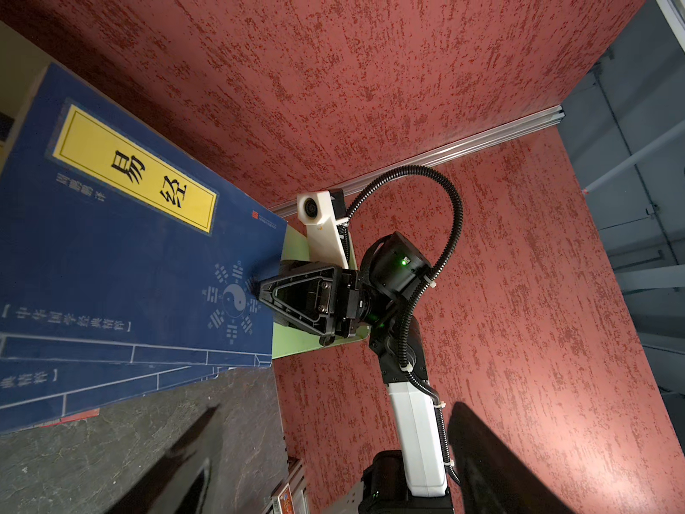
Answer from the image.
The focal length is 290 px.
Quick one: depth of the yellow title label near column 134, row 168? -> The camera is 0.165 m from the yellow title label near column 134, row 168.
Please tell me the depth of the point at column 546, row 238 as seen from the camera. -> Roughly 0.776 m from the viewpoint.
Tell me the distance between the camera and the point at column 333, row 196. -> Roughly 0.304 m from the viewpoint.
